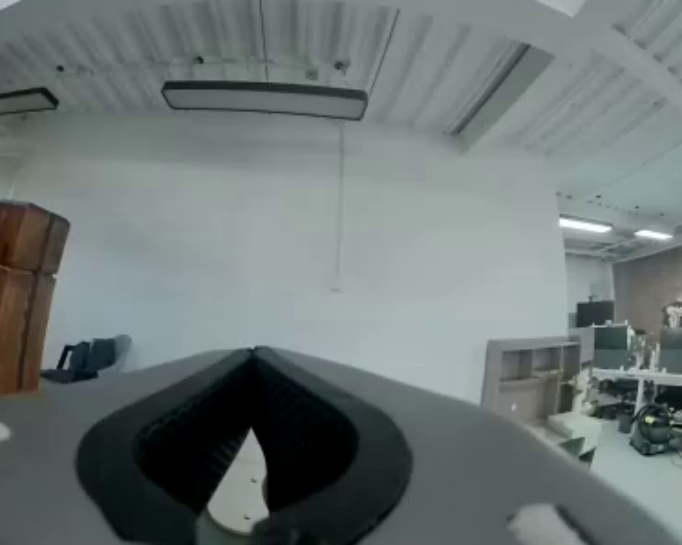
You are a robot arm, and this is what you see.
- How far off is point 430,141 from whoever took this picture? No need to be exact. Say it as you would aloud.
- Two hundred four centimetres
- Quick one: depth of point 415,266? No need to be exact. Say it as you would aloud.
- One hundred eighty-nine centimetres
- What is the depth value of point 123,2? No need to be exact. Say it as you would aloud.
- Fifty-seven centimetres
- Say the depth of point 22,147. No need to be exact. Say it as you would aloud.
- One hundred twenty-nine centimetres
- Depth comparison between point 501,238 and point 362,64: which is farther?
- Point 501,238
